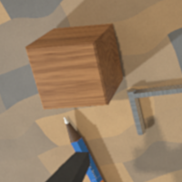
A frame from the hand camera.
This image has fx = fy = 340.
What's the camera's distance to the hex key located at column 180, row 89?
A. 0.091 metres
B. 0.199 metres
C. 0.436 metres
B
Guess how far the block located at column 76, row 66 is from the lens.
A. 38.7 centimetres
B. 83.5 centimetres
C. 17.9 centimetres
C
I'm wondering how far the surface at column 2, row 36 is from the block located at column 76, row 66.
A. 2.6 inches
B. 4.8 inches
A
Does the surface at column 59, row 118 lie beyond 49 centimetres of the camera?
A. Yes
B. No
B
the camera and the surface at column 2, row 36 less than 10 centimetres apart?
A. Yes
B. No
B
